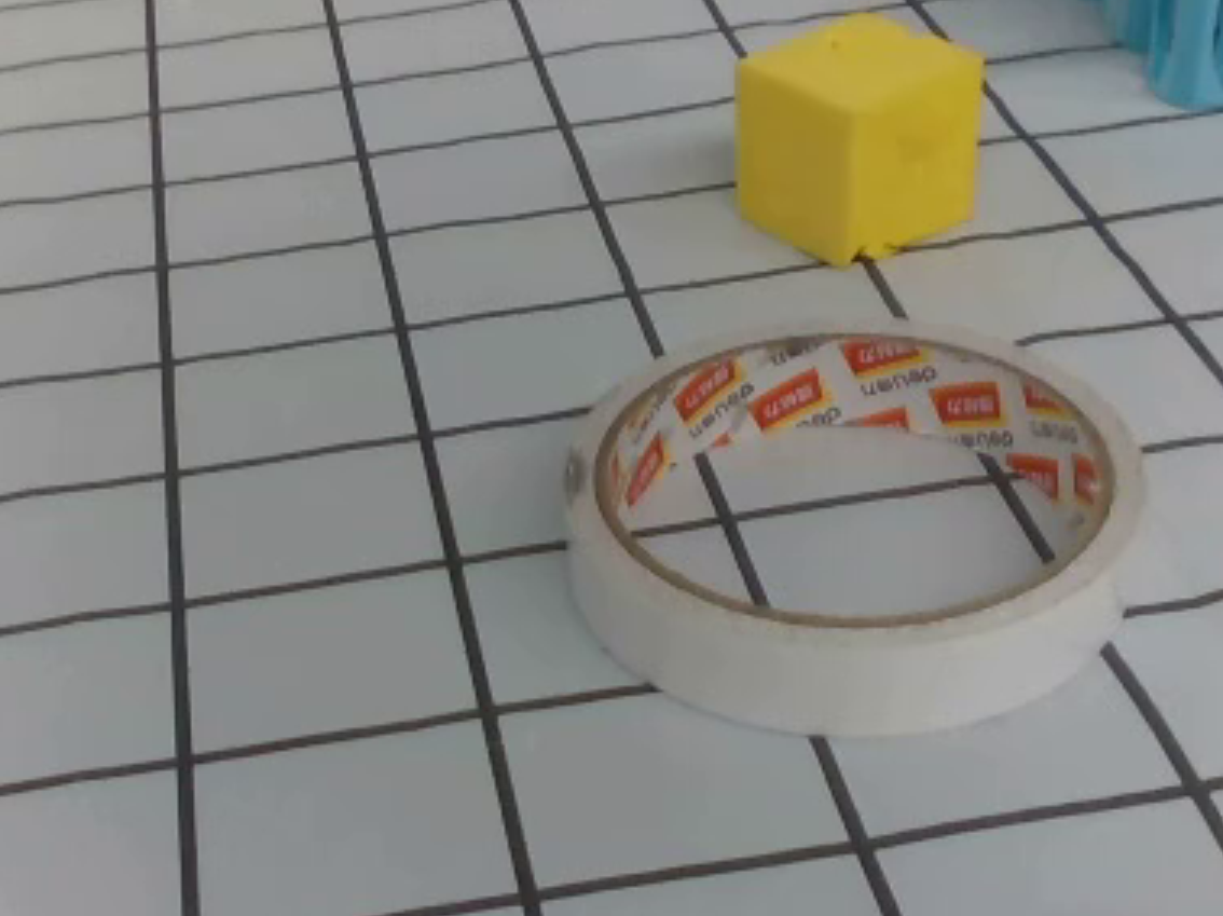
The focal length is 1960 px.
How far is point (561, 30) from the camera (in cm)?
52.2
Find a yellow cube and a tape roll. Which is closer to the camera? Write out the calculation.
Yellow cube: pixel (862, 108), depth ≈ 39.0 cm
Tape roll: pixel (774, 668), depth ≈ 30.1 cm
Depths: 30.1 < 39.0
Closer: tape roll
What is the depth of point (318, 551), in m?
0.35
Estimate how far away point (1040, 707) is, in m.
0.31
